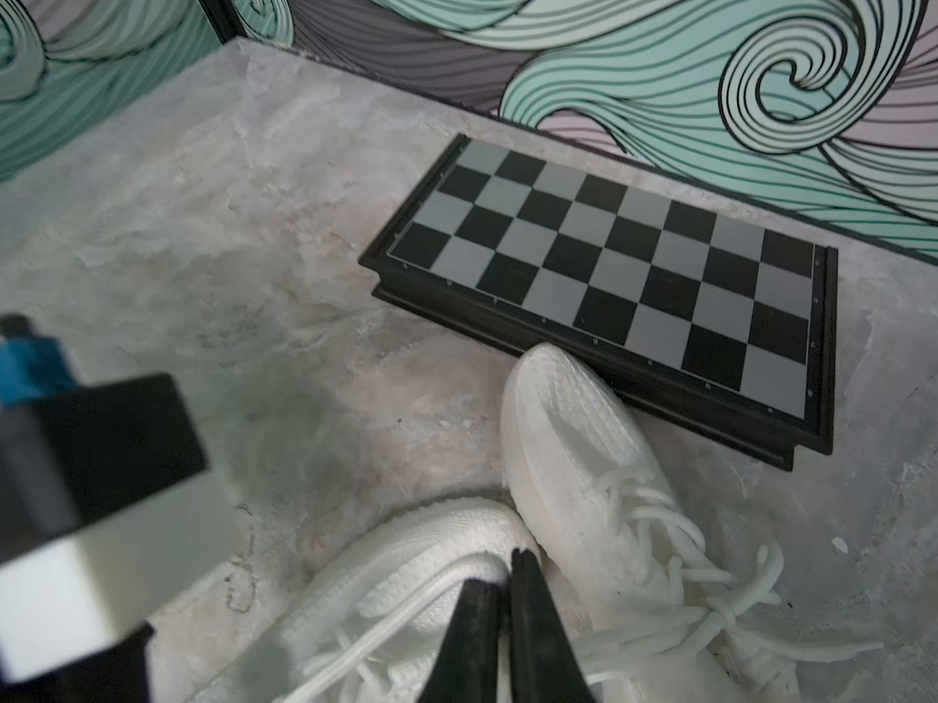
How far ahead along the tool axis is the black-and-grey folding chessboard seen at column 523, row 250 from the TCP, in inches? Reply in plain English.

The forward distance from the fingertips along the gripper's pointing direction to the black-and-grey folding chessboard seen at column 523, row 250 is 9.1 in.

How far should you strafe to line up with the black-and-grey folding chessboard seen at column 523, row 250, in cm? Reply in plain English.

For the fingers to line up with the black-and-grey folding chessboard seen at column 523, row 250, the hand should shift 1.8 cm right.

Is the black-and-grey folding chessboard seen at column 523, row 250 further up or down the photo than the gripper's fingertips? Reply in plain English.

The black-and-grey folding chessboard seen at column 523, row 250 is further up in the photo.

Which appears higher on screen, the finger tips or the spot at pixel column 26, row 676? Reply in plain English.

The finger tips are higher in the camera image.

